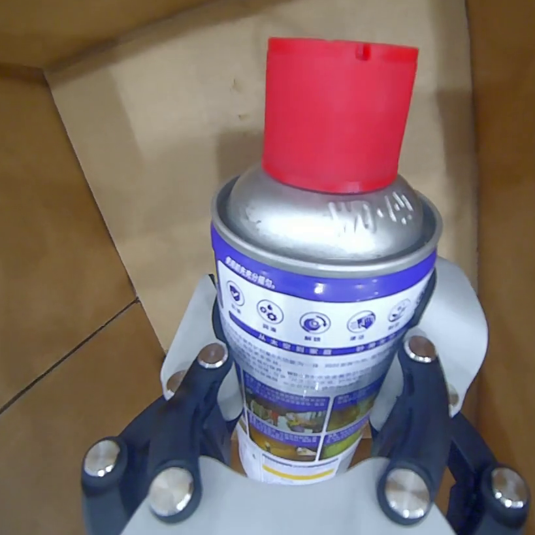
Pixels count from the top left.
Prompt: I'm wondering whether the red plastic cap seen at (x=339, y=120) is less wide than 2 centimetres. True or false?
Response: False

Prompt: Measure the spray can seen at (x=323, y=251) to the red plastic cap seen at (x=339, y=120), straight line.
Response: About 2.7 centimetres

